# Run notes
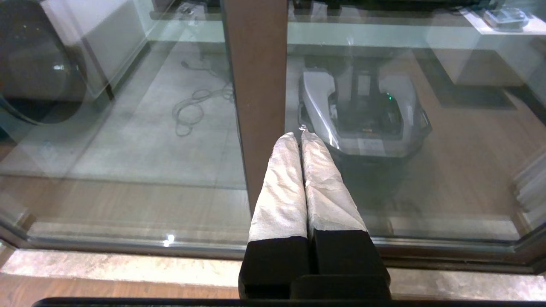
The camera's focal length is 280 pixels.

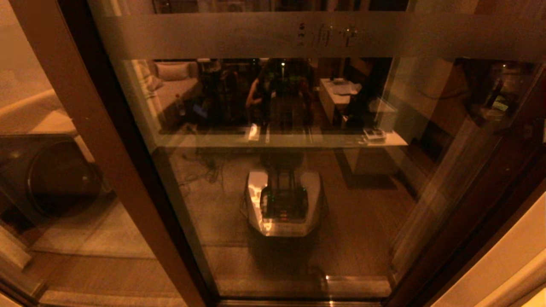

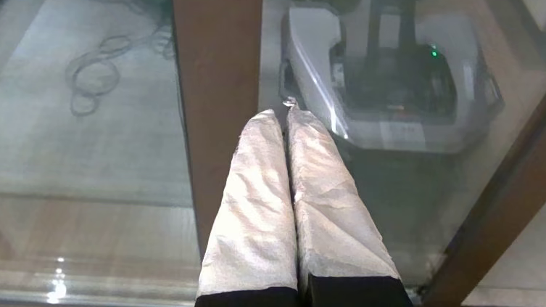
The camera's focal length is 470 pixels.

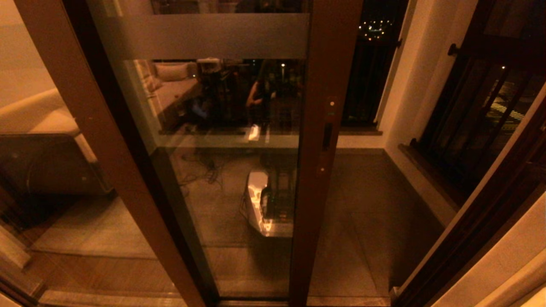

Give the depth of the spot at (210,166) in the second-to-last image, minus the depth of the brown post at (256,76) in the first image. 0.085 m.
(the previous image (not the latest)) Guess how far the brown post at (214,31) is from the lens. About 0.212 m.
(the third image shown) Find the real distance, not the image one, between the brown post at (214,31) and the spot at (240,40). About 0.013 m.
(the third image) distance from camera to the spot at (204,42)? About 0.216 m.
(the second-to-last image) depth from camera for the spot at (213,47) About 0.219 m.
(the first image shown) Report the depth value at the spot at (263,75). About 0.213 m.
